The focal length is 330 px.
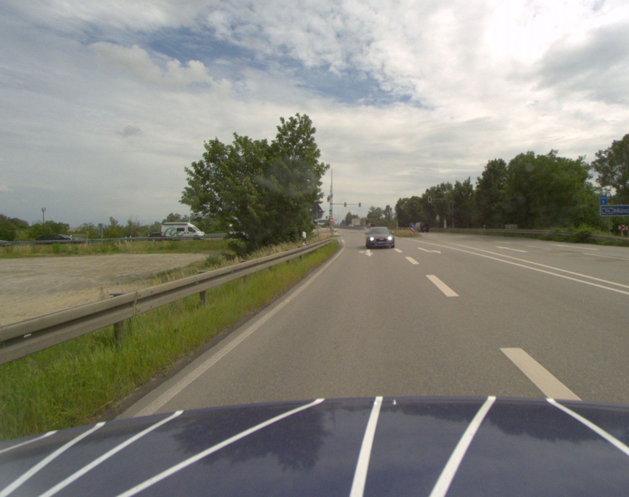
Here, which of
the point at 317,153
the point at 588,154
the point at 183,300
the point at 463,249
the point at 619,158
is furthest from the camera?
the point at 619,158

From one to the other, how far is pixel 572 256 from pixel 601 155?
5180 centimetres

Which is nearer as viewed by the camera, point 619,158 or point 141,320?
point 141,320

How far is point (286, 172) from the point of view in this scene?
2297 cm

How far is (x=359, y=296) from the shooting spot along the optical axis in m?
7.89

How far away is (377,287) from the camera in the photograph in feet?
29.4

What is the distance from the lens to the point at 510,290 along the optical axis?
284 inches

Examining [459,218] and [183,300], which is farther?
[459,218]

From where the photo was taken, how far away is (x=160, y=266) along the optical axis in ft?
95.2

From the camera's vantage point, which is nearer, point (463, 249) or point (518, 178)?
point (463, 249)

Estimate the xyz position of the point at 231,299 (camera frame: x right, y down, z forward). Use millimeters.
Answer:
(-1658, 1056, 7602)

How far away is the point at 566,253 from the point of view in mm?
14225

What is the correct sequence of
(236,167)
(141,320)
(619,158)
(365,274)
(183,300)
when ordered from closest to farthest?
(141,320)
(183,300)
(365,274)
(236,167)
(619,158)

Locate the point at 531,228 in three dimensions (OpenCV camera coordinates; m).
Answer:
(22.58, -2.04, 30.92)

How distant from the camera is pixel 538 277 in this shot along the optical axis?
337 inches

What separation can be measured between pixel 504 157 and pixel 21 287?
4563 cm

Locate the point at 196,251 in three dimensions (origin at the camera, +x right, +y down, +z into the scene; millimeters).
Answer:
(-13206, 304, 42650)

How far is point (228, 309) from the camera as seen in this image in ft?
22.6

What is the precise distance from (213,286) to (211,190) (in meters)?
14.8

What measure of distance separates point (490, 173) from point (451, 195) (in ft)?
61.2

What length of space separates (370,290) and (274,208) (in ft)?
44.2

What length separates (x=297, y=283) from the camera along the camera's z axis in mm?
9843

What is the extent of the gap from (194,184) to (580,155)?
30.9m
